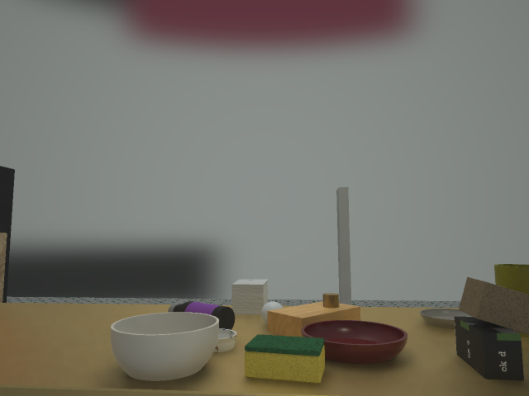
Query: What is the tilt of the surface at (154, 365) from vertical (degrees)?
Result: 22
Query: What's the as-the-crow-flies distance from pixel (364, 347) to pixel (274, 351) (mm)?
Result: 121
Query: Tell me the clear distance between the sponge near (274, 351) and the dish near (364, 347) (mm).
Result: 15
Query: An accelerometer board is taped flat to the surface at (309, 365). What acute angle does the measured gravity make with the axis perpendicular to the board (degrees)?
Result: 90
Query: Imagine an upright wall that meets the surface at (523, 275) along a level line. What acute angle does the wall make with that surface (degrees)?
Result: 0
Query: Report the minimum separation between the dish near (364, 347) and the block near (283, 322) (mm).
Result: 11
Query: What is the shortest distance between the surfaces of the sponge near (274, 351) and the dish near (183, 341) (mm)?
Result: 41
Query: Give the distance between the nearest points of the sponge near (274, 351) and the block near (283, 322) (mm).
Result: 118
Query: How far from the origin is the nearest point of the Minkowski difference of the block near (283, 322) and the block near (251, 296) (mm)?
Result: 113
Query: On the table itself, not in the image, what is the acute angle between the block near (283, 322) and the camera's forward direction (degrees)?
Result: 49
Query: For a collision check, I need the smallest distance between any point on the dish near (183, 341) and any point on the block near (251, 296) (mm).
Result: 272
